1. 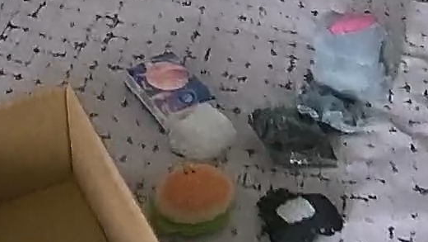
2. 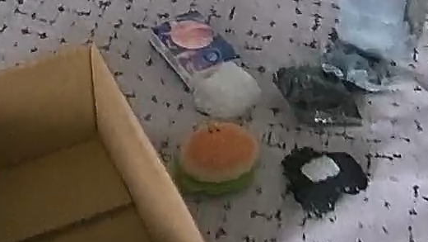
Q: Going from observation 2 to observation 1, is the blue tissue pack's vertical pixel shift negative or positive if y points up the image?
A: negative
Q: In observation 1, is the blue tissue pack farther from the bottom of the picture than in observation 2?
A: no
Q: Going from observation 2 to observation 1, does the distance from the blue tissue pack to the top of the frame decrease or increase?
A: increase
